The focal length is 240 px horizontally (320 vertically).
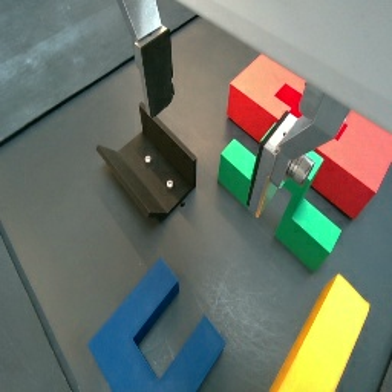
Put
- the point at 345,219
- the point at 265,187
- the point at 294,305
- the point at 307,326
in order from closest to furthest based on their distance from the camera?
1. the point at 265,187
2. the point at 307,326
3. the point at 294,305
4. the point at 345,219

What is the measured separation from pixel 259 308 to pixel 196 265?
0.278 ft

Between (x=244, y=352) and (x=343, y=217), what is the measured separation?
0.672ft

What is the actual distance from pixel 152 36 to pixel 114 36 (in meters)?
0.394

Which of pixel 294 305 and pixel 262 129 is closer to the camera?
pixel 294 305

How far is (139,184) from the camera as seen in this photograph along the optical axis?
34.1 centimetres

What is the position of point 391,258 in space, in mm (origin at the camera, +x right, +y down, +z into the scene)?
(263, 62, 312)

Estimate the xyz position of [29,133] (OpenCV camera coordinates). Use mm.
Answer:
(-276, -79, 404)

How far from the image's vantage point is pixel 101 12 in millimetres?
461

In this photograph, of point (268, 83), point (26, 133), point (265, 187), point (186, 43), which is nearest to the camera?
point (265, 187)

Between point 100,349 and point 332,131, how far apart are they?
0.246 metres

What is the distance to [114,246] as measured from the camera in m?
0.317

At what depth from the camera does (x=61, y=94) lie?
16.83 inches

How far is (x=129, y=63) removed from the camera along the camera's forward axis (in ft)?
1.613

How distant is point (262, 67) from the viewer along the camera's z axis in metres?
0.397

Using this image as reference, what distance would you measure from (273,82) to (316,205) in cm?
16.1

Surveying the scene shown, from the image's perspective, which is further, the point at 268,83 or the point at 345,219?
the point at 268,83

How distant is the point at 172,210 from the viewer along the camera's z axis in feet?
1.112

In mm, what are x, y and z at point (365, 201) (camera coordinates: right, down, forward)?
(223, 5, 304)

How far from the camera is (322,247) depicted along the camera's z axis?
27.1 centimetres

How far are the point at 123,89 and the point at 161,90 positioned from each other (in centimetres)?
32.8

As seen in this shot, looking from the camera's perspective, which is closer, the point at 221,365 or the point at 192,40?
the point at 221,365

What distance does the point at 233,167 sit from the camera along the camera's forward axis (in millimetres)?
321
